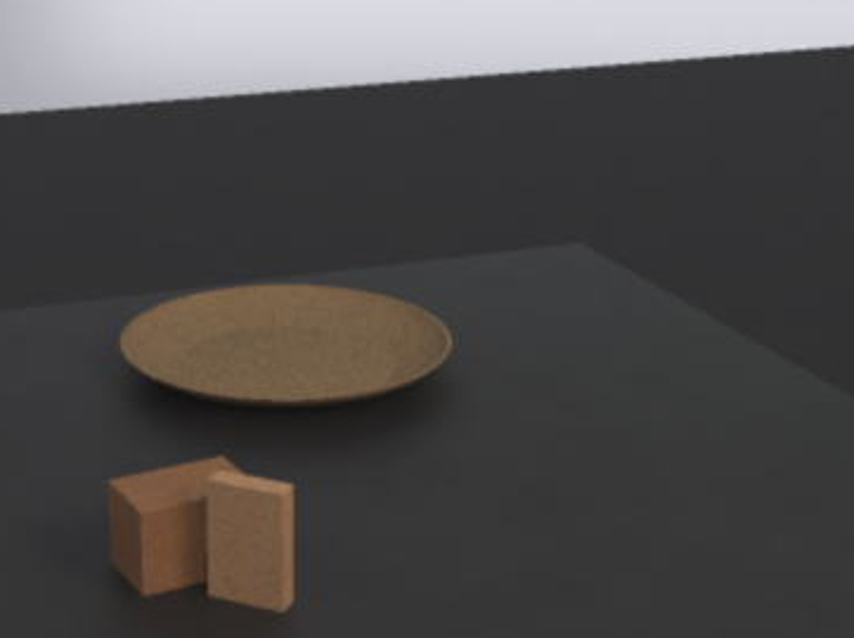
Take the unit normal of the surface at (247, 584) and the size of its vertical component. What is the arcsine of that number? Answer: 0 deg
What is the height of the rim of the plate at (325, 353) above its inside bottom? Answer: 1.9 centimeters
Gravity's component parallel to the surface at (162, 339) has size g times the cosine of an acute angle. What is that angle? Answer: 66 deg
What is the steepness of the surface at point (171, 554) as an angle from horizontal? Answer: 90 deg
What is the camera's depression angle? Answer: 20 deg
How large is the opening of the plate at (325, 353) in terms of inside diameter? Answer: 21.9 centimeters
